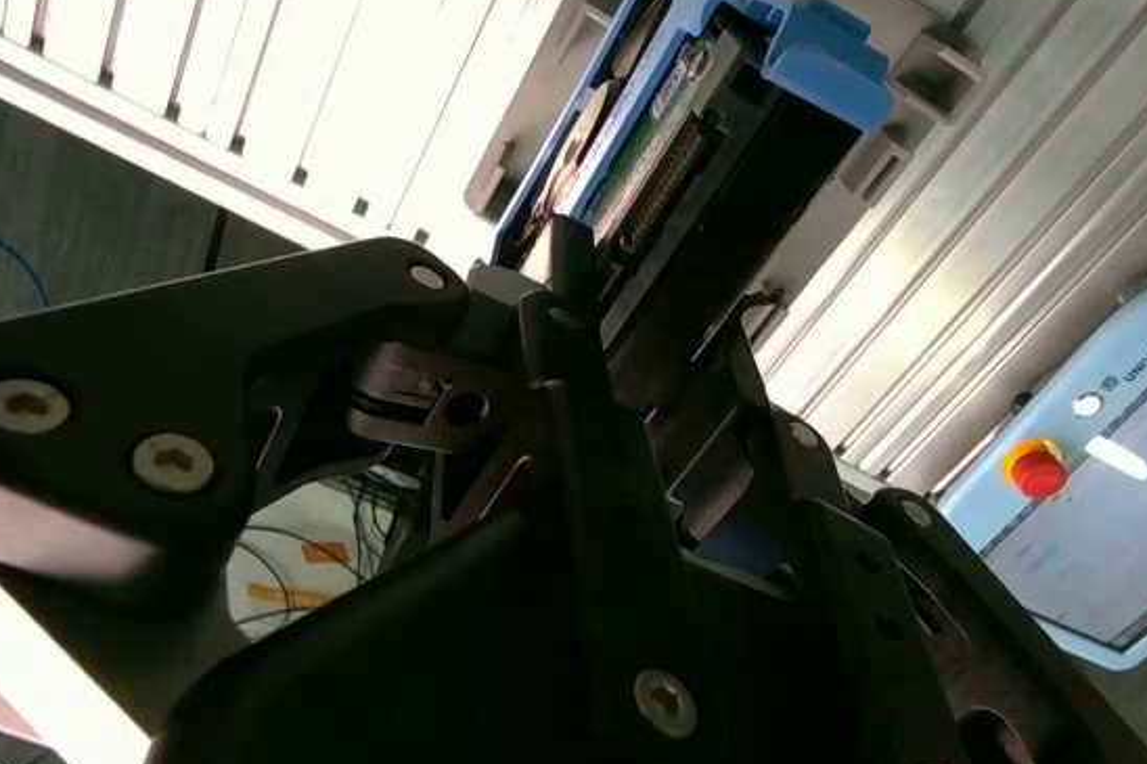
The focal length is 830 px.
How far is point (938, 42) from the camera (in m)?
0.408
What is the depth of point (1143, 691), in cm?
187.2
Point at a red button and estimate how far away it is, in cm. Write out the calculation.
Position in the image: (1037, 472)
Edge pixels: (1020, 456), (1057, 493)
Apparent size = √((1057 - 1020)² + (493 - 456)²) = 52 px
True size ≈ 3.1 cm
Depth = focal length · true size / apparent size = 830 · 3.1 / 52 = 49.5 cm
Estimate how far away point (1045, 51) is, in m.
0.430
